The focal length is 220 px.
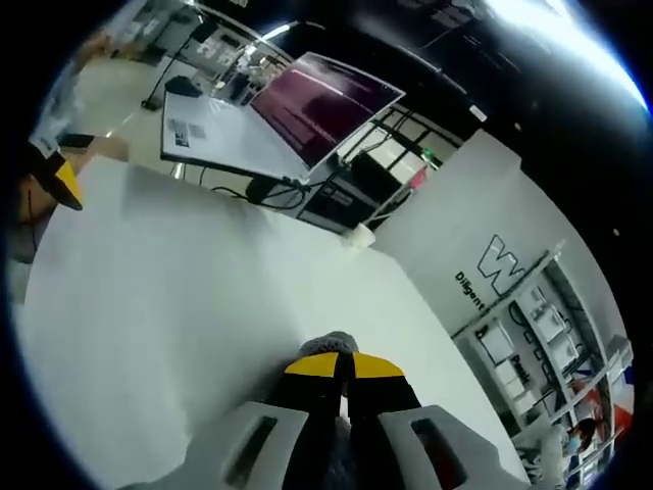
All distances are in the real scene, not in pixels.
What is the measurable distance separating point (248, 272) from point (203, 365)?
0.541ft

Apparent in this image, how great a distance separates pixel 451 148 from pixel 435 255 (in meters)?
1.875

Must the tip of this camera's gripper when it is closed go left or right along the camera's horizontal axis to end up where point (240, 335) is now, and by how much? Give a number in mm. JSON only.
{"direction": "left", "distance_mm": 123}

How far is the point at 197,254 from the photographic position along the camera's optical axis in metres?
0.249

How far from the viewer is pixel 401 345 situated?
469 millimetres

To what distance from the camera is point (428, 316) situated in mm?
788

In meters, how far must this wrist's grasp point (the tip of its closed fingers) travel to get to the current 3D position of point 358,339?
0.270

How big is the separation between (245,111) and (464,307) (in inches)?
102.15

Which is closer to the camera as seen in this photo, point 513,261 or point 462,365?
point 462,365

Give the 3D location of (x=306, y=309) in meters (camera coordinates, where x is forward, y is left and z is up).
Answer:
(0.338, 0.049, -0.091)

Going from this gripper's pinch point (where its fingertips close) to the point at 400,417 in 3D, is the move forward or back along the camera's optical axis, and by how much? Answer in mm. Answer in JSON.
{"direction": "back", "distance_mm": 76}

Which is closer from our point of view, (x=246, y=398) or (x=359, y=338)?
(x=246, y=398)

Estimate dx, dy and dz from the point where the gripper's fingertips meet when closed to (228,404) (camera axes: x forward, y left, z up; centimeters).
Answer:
(1.7, 11.2, -8.5)

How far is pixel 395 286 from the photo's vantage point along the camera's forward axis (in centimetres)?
75.8

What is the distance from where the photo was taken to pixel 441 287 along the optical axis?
2.326m

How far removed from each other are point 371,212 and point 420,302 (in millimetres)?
1958

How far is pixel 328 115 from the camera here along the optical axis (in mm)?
338

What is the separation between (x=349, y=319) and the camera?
40.5cm

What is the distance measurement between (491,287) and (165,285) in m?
2.657

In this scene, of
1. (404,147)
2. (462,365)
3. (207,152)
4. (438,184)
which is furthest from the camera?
(404,147)

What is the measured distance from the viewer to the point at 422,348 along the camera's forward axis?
0.538 metres

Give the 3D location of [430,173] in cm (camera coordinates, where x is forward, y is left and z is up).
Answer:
(247.0, -120.1, 103.7)

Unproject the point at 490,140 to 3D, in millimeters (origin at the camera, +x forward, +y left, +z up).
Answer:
(1970, -1969, 1453)

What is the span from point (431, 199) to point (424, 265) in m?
0.819

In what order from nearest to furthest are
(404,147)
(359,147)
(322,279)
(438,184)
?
(322,279), (438,184), (404,147), (359,147)

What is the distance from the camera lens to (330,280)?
0.459 m

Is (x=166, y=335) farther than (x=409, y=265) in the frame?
No
